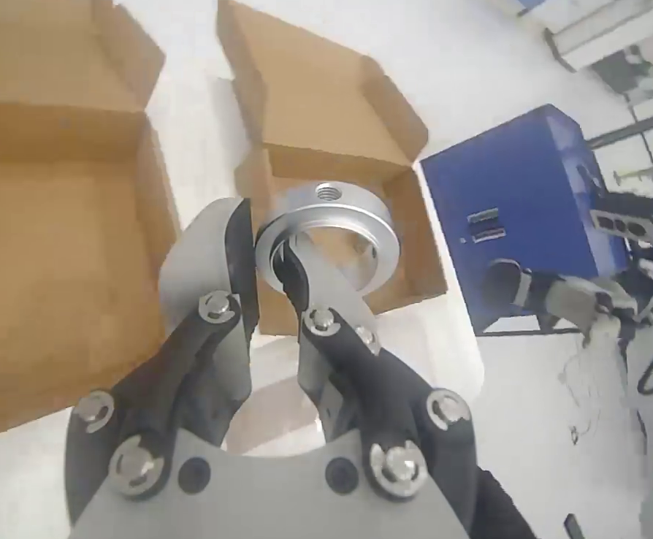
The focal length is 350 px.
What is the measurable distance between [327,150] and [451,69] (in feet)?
10.016

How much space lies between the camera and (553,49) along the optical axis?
5.520 m

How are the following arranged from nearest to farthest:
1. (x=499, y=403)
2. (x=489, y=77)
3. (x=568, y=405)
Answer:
(x=499, y=403)
(x=568, y=405)
(x=489, y=77)

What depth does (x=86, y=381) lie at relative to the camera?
0.884ft

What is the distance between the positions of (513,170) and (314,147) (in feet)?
3.311

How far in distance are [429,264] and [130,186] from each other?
46.6 centimetres

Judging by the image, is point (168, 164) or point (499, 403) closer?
point (168, 164)

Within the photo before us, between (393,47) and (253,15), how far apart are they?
2267 mm

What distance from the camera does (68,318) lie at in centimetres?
28.1

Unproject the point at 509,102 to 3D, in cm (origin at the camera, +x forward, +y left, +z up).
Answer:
(366.2, -188.6, 171.3)

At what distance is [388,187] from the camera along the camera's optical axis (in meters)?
0.638

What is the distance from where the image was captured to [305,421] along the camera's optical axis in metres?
0.444

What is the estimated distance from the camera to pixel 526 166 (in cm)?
118.6

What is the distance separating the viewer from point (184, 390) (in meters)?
0.072

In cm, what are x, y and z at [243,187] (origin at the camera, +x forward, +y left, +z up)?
(41.6, 10.1, 10.1)

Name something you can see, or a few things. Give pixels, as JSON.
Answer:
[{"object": "silver ring", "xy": [348, 209]}]

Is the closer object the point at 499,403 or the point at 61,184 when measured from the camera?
the point at 61,184

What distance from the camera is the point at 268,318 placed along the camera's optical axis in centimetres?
40.2
